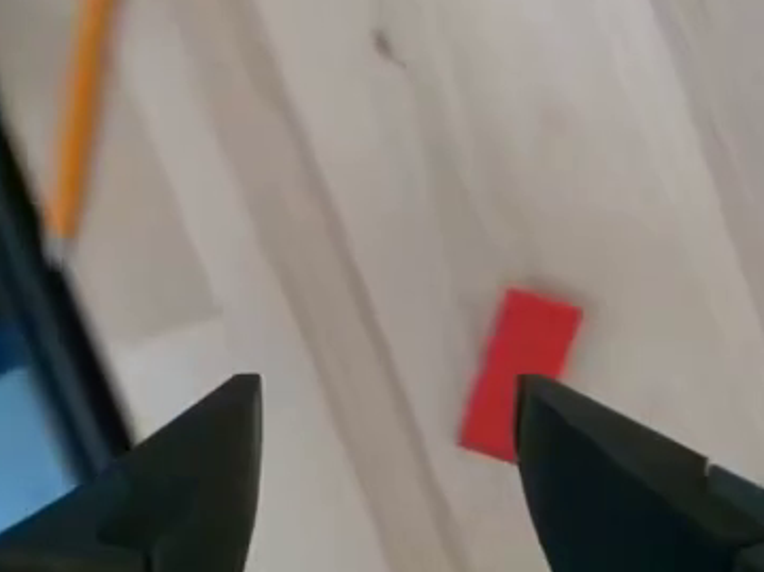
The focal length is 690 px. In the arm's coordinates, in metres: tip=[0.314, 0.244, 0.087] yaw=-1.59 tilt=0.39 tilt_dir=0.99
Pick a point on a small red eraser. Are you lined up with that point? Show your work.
Small red eraser: at (535, 330)
Where the gripper would land: (477, 299)
Gap right in the image ≈ 0.016 m
Gap up in the image ≈ -0.007 m
Image right, in the arm's axes = (cos(yaw), sin(yaw)) = (cos(-1.59), sin(-1.59)) = (-0.019, -1.000)
Image up, in the arm's axes = (-sin(yaw), cos(yaw)) = (1.000, -0.019)
Move = gap right × image right + gap up × image up = 0.016 × (-0.019, -1.000) + (-0.007) × (1.000, -0.019) = (-0.007, -0.016) m
New position = tip + move = (0.314, 0.244) + (-0.007, -0.016) = (0.307, 0.228) m
Length of the move = √((-0.007)² + (-0.016)²) = 0.017 m
Lined up (within 0.02 m)? 0.017 < 0.02, so yes
